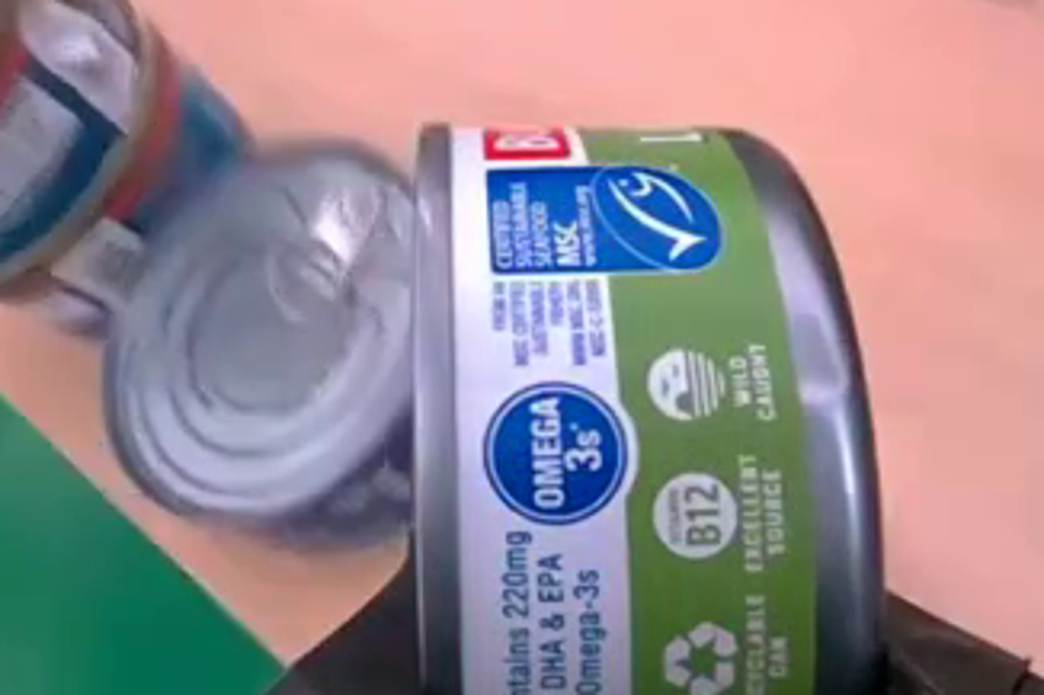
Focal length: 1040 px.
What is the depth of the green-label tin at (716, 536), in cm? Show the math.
True size ≈ 3.3 cm
Endpoints: (414, 536), (879, 536)
Size in pixels = 879 − 414 = 465 px
Depth = focal length × true size ÷ size in pixels = 1040 × 3.3 ÷ 465 = 7.4 cm
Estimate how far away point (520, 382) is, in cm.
7.5
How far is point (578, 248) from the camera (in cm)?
8.0
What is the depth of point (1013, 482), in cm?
17.9
